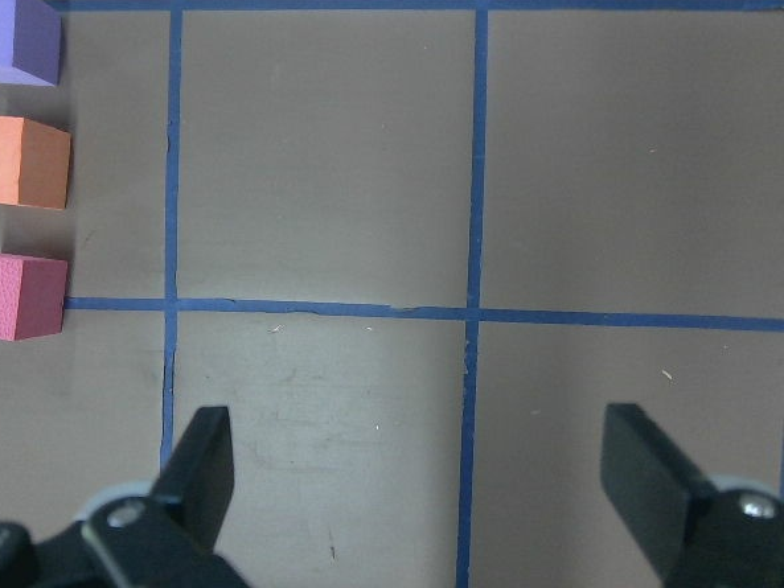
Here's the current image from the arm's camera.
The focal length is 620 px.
Left/right offset of the orange block with respect to the end effector? Left by 27.9 cm
Along the approach axis only, how far from the fingertips to the orange block? 29.1 cm
Which vertical adjustment, up or down in the camera picture, aims the jaws straight at the orange block? Up
